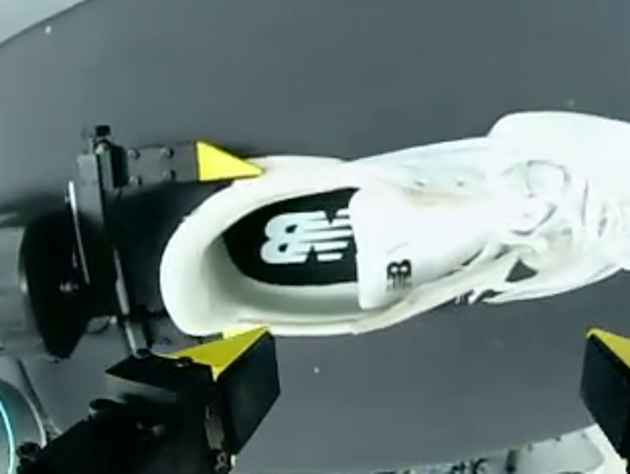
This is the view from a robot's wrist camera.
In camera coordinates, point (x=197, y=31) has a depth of 26.4 centimeters.
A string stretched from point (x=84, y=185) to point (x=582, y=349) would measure 33.7 centimeters.
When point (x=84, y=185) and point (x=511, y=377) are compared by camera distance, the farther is point (x=511, y=377).
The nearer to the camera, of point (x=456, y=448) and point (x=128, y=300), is point (x=128, y=300).
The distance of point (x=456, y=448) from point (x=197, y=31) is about 35.3 centimeters.
